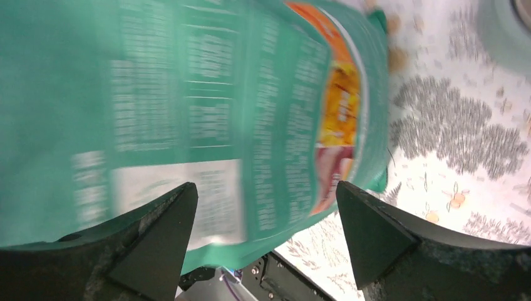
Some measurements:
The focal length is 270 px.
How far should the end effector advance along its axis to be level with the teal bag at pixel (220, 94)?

Still 1.6 inches.

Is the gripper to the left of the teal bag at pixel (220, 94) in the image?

nope

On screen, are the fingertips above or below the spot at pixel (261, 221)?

In the picture, the fingertips are above the spot at pixel (261, 221).

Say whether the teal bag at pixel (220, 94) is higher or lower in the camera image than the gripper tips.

The teal bag at pixel (220, 94) is higher in the camera image.

